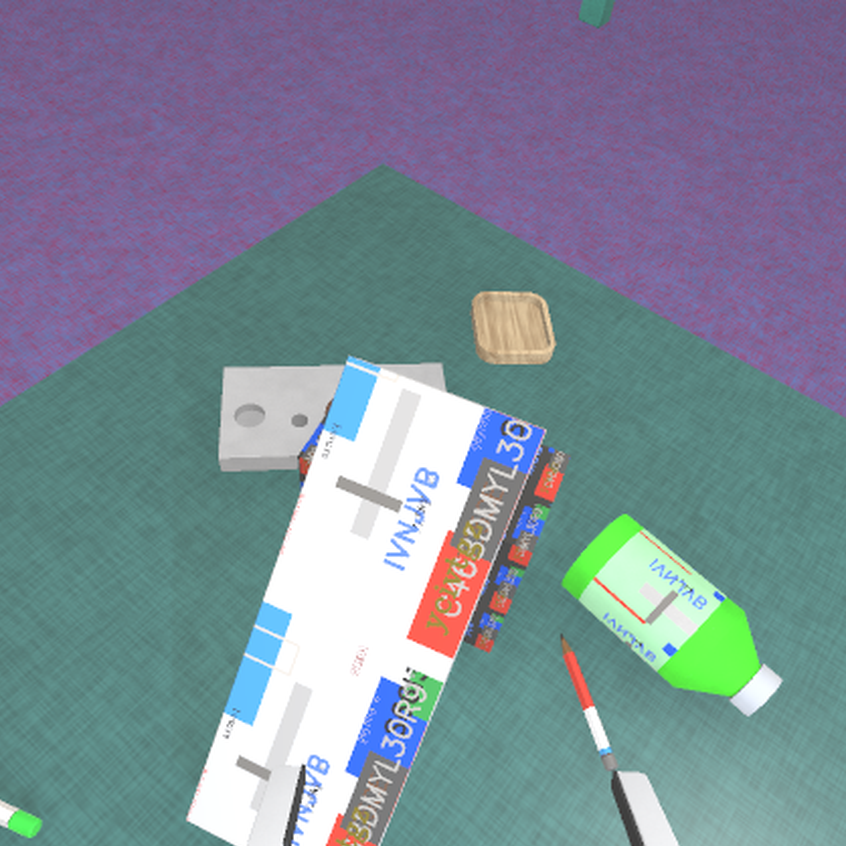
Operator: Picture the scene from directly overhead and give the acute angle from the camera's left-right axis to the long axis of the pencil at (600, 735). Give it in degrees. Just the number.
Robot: 75
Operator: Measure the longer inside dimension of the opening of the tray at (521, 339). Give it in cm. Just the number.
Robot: 6.6
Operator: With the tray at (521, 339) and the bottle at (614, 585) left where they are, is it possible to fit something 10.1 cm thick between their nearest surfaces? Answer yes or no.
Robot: Yes
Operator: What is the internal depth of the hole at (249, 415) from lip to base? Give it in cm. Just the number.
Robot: 0.8
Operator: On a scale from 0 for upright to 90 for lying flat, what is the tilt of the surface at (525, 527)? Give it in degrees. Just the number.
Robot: 90
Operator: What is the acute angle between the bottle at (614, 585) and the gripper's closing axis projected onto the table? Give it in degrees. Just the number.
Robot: 46
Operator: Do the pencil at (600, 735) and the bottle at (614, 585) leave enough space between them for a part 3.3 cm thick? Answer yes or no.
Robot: No
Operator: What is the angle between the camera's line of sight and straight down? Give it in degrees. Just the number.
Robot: 39
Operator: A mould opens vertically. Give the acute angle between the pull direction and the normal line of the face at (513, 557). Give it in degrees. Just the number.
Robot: 89
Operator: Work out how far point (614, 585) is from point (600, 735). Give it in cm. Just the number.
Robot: 8.9
